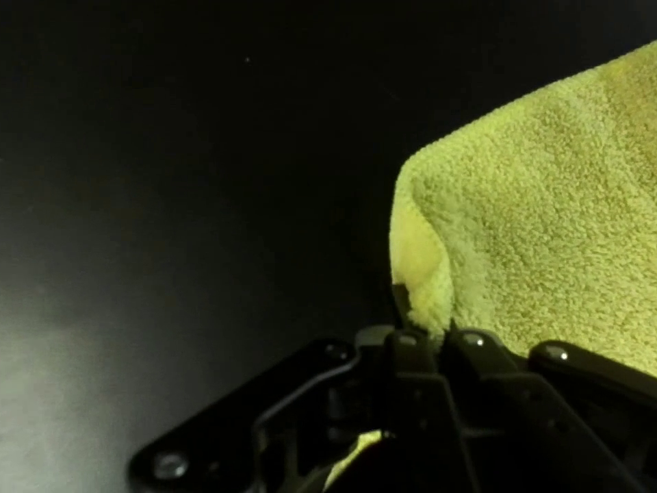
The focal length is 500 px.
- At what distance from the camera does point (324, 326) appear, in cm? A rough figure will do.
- ~18 cm
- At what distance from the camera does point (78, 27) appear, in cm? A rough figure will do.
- ~16 cm
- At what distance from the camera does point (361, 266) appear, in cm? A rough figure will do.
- ~18 cm
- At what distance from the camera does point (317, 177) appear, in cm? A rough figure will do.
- ~18 cm
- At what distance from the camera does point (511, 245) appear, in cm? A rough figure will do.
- ~18 cm
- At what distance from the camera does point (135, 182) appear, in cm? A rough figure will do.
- ~17 cm
